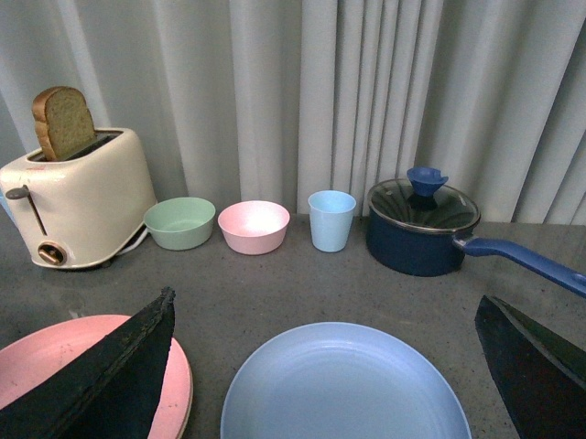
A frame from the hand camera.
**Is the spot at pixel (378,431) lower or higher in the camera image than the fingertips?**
Lower.

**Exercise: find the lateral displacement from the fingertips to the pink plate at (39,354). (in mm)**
281 mm left.

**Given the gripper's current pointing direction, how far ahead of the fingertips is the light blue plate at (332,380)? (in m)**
Around 0.174 m.

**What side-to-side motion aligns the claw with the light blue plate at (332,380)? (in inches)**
1.3 in right.

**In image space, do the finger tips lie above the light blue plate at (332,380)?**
Yes.

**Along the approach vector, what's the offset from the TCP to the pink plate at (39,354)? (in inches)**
Around 7.4 in.

